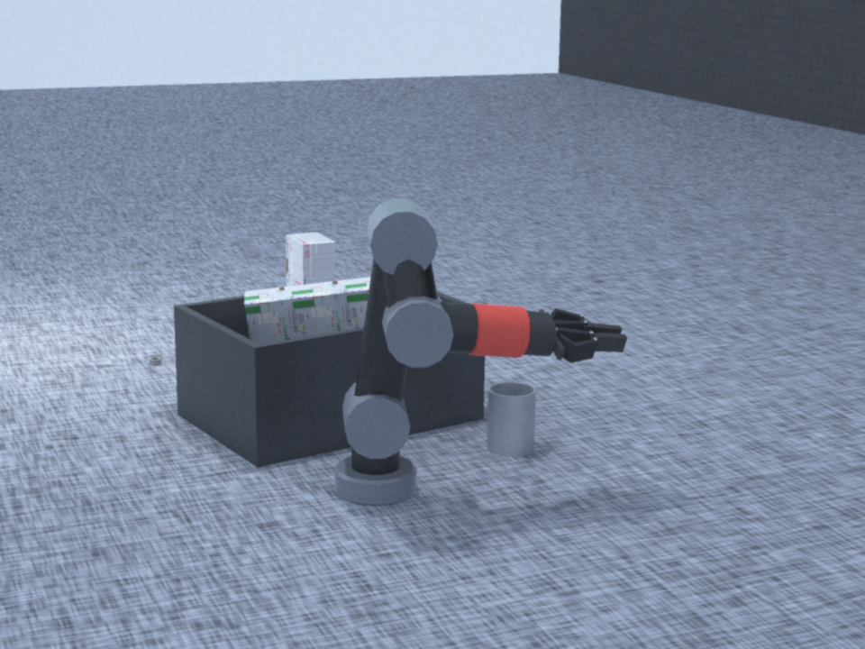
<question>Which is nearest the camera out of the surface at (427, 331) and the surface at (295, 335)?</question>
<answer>the surface at (427, 331)</answer>
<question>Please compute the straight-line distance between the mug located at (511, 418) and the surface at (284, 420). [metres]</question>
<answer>0.31 metres</answer>
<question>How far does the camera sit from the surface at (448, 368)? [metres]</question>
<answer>2.12 metres</answer>
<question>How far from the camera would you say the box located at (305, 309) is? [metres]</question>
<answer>2.08 metres</answer>
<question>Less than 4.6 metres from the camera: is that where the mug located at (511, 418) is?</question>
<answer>yep</answer>
